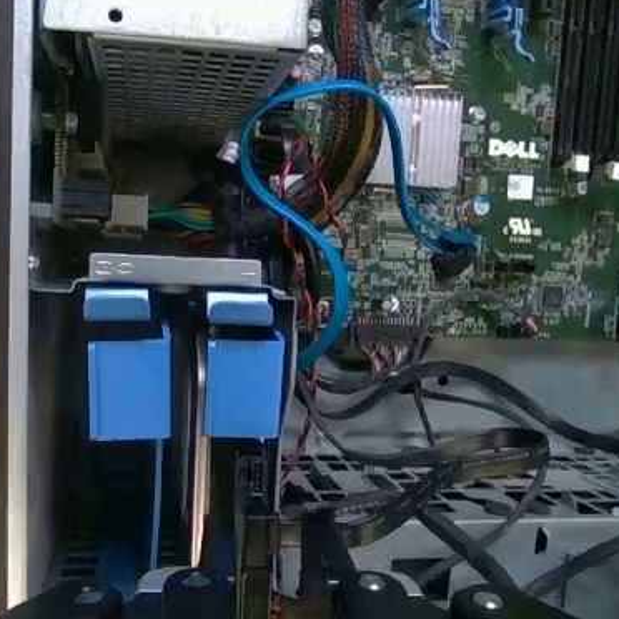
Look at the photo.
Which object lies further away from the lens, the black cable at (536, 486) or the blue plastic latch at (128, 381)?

the black cable

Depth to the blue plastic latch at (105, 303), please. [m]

approximately 0.161m

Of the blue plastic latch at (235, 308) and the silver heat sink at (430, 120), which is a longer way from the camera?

the silver heat sink

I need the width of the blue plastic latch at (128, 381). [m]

approximately 0.021m

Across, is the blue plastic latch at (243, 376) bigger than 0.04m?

nope

